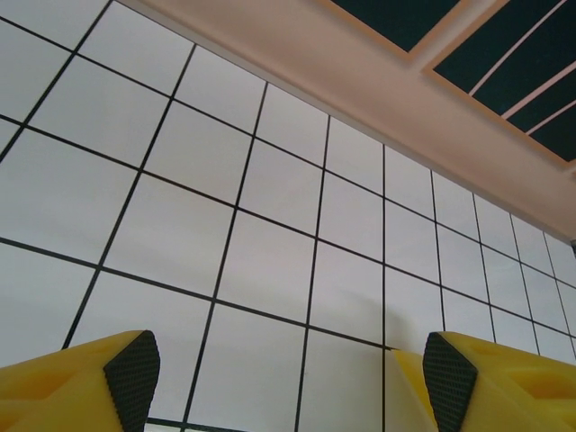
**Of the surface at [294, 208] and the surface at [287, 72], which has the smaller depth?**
The surface at [294, 208]

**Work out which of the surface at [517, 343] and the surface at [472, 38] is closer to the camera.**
The surface at [472, 38]

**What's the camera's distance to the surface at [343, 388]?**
Roughly 0.350 m

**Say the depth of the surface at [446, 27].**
Roughly 0.423 m

